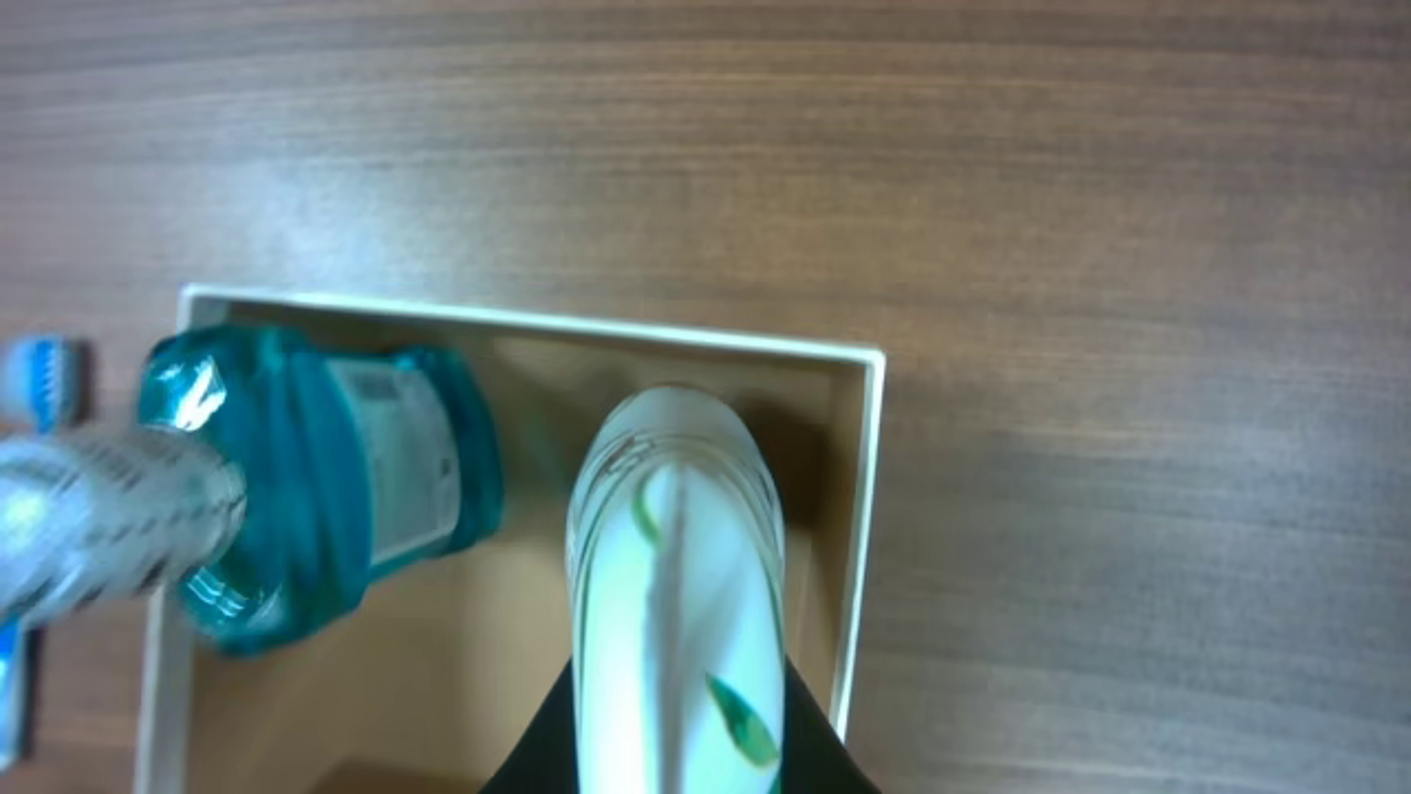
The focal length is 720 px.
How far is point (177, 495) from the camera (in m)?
0.130
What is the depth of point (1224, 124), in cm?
26.5
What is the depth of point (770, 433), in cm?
27.7
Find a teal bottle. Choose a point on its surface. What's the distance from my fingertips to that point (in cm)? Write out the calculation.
Where the fingertips would meet: at (697, 657), depth ≈ 9.5 cm
Teal bottle: at (356, 433), depth ≈ 18.5 cm
Ahead = object depth − fingertip depth = 18.5 − 9.5 = 9.0 cm
Right of the fingertips ≈ -8.9 cm
Down from the fingertips ≈ -2.5 cm
Distance = √(ahead² + right² + down²) = √(9.0² + (-8.9)² + (-2.5)²) = 12.9 cm
